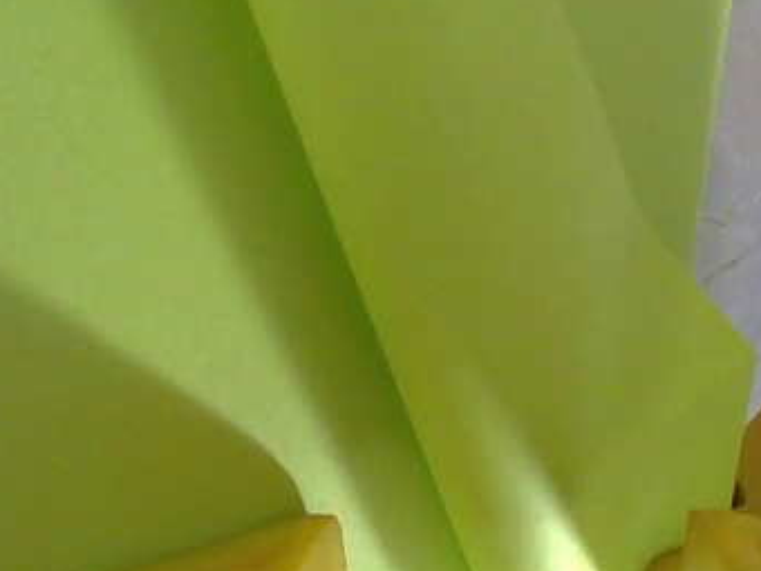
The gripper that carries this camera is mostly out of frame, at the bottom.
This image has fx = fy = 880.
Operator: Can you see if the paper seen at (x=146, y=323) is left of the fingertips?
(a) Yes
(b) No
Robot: (a)
